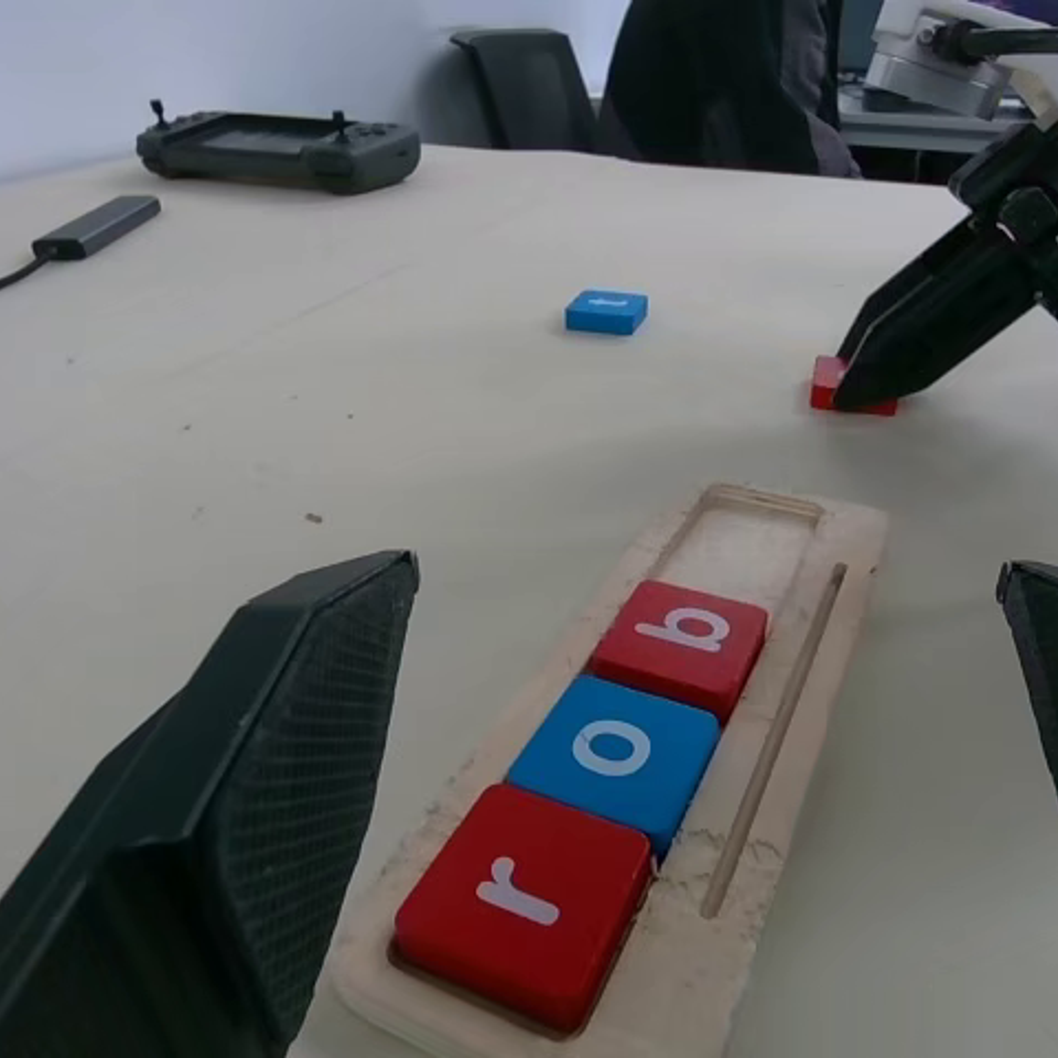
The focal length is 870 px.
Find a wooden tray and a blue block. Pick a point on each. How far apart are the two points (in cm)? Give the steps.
Wooden tray: pixel (686, 957), depth ≈ 12.1 cm
Blue block: pixel (622, 754), depth ≈ 14.8 cm
Difference across the image ≈ 2.4 cm
Depth difference = 14.8 − 12.1 = 2.7 cm
Straight-line distance = √(difference across the image² + depth difference²) = √(2.4² + 2.7²) = 3.6 cm
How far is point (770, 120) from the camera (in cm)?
93.7
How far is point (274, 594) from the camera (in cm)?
8.0
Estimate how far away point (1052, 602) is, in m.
0.09
